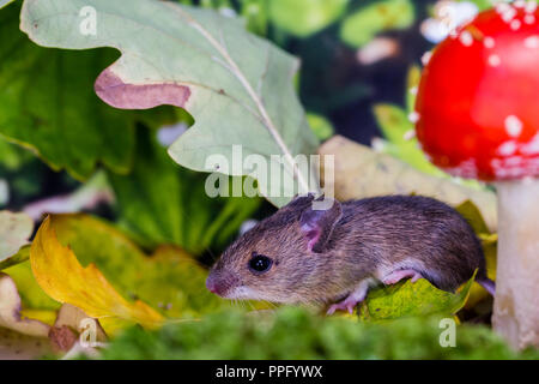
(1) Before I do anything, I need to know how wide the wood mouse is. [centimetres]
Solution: approximately 3.3 cm
